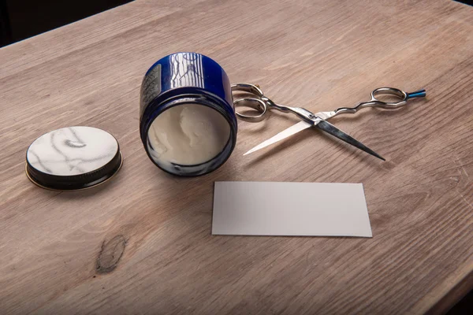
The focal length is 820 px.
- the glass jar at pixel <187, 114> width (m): 0.057
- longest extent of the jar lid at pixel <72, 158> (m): 0.057
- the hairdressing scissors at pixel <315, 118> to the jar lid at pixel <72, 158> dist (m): 0.159
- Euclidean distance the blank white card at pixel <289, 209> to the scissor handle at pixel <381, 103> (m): 0.118
